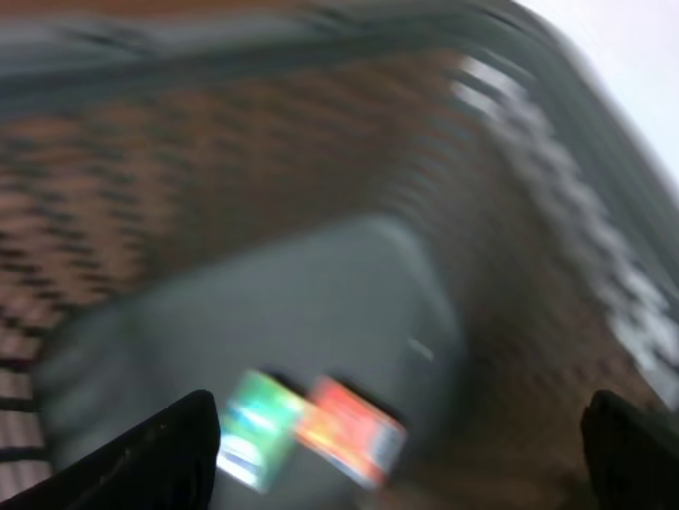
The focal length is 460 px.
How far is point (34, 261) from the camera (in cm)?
29.3
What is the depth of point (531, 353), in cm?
40.2
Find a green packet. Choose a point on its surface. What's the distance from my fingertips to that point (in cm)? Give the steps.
Where the fingertips would meet: at (392, 418), depth ≈ 9.5 cm
Green packet: at (263, 410), depth ≈ 38.5 cm
Ahead = object depth - fingertip depth = 38.5 - 9.5 = 29.0 cm
Right of the fingertips ≈ -11.2 cm
Down from the fingertips ≈ 9.6 cm
Distance = √(ahead² + right² + down²) = √(29.0² + (-11.2)² + 9.6²) = 32.5 cm
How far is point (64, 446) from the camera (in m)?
0.337
